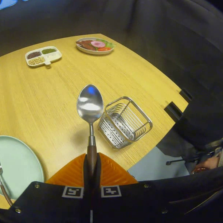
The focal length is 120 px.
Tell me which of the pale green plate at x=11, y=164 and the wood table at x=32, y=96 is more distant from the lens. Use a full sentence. Ranking the pale green plate at x=11, y=164 and the wood table at x=32, y=96 by depth, the farther comes out as the wood table.
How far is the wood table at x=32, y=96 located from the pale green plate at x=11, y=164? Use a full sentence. Measured in 3D, the distance from the wood table at x=32, y=96 to the pale green plate at x=11, y=164 is 23.3 cm.
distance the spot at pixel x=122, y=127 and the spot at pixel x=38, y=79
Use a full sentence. distance from the spot at pixel x=122, y=127 to the spot at pixel x=38, y=79 is roughly 32.9 cm
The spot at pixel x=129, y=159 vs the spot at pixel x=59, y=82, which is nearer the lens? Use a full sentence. Between the spot at pixel x=129, y=159 and the spot at pixel x=59, y=82, the one more in the foreground is the spot at pixel x=129, y=159.
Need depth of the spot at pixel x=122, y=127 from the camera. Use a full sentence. Relative to the camera, the spot at pixel x=122, y=127 sits at a depth of 29.9 cm.
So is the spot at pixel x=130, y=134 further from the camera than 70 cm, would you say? no
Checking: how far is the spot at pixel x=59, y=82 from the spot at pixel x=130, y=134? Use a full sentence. The distance separating the spot at pixel x=59, y=82 and the spot at pixel x=130, y=134 is roughly 28.9 cm.
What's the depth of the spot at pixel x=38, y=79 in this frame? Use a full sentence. Looking through the camera, the spot at pixel x=38, y=79 is about 34.4 cm away.
